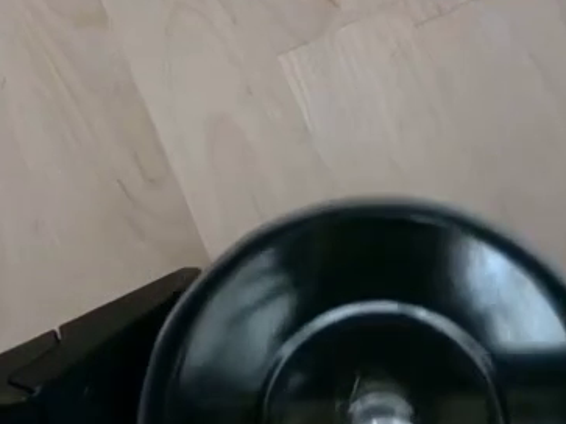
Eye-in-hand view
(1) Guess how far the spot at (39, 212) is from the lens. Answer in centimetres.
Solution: Roughly 17.7 centimetres from the viewpoint.
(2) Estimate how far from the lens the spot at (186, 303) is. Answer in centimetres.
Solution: Depth: 8.4 centimetres.
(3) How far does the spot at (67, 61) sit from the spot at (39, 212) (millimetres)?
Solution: Estimated: 52 millimetres.
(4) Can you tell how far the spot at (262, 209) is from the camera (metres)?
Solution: Around 0.169 metres.
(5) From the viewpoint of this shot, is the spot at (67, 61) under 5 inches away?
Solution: No.
